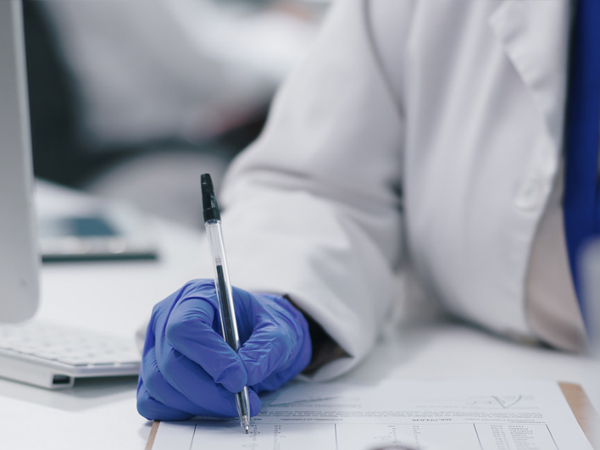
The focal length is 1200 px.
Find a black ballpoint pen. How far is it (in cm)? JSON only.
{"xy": [224, 286], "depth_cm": 66.0}
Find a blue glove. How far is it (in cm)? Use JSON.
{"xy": [210, 360], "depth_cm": 64.0}
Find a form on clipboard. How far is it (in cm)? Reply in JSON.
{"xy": [358, 428], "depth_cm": 63.5}
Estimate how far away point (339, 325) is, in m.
0.739
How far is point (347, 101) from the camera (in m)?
0.867
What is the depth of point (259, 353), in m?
0.665
